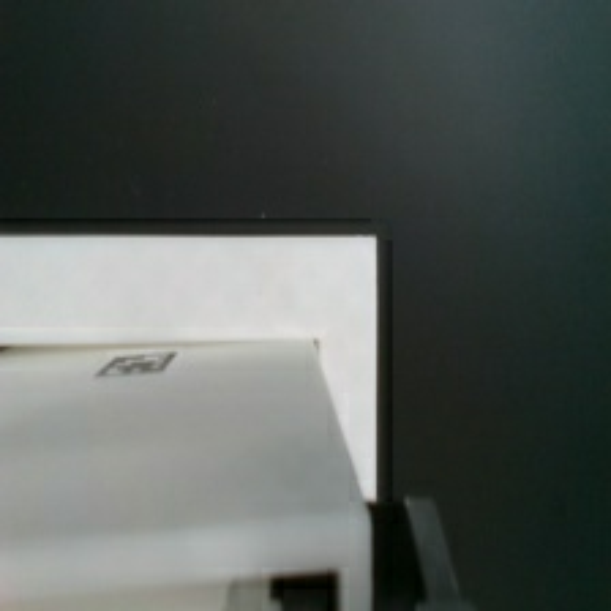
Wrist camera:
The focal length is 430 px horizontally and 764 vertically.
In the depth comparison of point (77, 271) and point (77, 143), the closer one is point (77, 271).
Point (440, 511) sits 18.7 centimeters from the camera.
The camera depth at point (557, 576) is 19.3 centimeters.
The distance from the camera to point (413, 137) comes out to 17.8 centimeters.
